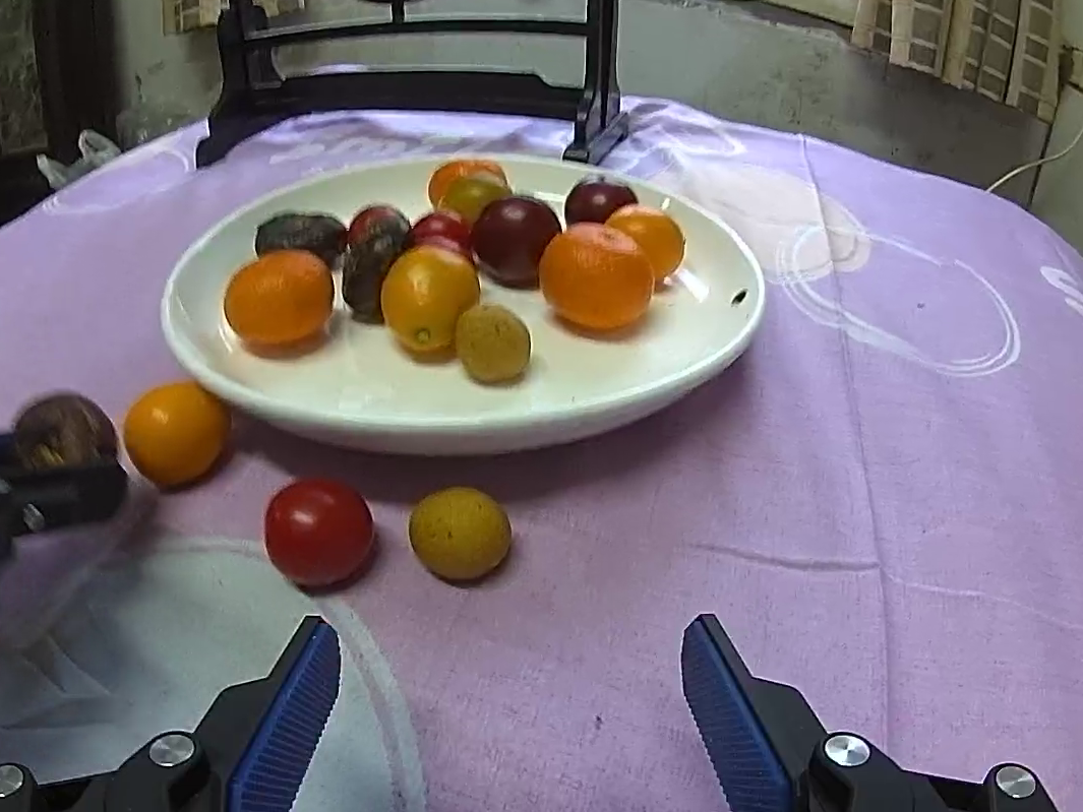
Operator: When a scanner sweeps this picture from top to bottom, does it reach the dark wrinkled fruit at pixel (370, 257) earlier than the small yellow fruit at pixel (456, 527)?
Robot: yes
Operator: Starting at the camera, which would the arm touch after the shorter straight move, the dark wrinkled fruit at pixel (370, 257) or the red tomato at pixel (319, 523)?
Robot: the red tomato
Operator: If this scene were split into depth-ordered layers for compositing, would the layer for the red tomato at pixel (319, 523) sit above the layer for the dark wrinkled fruit at pixel (370, 257)?
Robot: yes
Operator: To set a cup down as far from the red tomato at pixel (319, 523) as possible, which side of the image should it go on, left or right?
Robot: right
